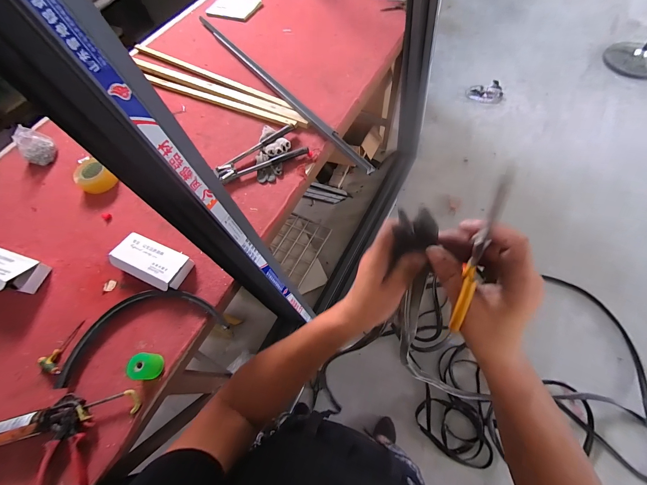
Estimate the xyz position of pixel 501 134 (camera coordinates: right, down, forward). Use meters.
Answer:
(1.323, -0.803, 2.091)

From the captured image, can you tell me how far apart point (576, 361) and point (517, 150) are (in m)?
1.42

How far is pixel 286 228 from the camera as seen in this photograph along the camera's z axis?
5.759ft

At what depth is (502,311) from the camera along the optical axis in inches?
8.96

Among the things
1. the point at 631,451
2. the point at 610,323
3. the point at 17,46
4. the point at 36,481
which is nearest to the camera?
the point at 17,46

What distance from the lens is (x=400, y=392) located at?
53.07 inches

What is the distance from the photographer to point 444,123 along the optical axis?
83.13 inches

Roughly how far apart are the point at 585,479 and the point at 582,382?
1.53m

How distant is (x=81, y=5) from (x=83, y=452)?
33.87 inches

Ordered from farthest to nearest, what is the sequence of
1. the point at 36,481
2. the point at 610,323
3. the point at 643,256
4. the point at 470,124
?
the point at 470,124
the point at 643,256
the point at 610,323
the point at 36,481

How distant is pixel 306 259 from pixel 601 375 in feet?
5.06

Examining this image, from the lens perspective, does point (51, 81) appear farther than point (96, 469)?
No

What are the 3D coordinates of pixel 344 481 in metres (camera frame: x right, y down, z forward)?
(0.027, 0.319, 0.374)

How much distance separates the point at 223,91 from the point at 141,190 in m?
0.91

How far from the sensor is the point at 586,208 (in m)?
1.87

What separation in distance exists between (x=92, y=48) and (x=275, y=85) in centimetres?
101.7

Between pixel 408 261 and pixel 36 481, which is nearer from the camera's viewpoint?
pixel 408 261

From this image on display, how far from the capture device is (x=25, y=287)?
0.83 meters

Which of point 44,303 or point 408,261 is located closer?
point 408,261

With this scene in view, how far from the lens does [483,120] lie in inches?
80.99

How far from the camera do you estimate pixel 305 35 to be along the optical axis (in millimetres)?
1375

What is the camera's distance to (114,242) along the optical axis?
89.6 cm

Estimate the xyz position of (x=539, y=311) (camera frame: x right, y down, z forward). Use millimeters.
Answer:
(1182, 380, 1538)
